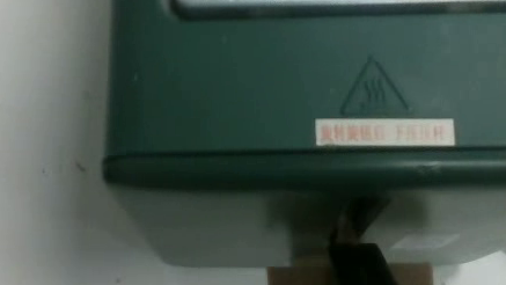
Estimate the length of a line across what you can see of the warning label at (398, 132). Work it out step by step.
Real size ≈ 3.1 cm
Endpoints: (315, 132), (454, 132)
Size in the image = 454 − 315 = 139 px
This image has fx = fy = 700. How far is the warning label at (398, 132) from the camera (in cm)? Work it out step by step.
Depth = focal length × real size ÷ size in the image = 700 × 3.1 ÷ 139 = 15.6 cm
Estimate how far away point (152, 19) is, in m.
0.164
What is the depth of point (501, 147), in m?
0.157
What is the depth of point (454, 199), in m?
0.171
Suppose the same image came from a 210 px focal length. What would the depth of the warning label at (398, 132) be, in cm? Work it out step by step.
Depth = focal length × real size ÷ size in the image = 210 × 3.1 ÷ 139 = 4.7 cm
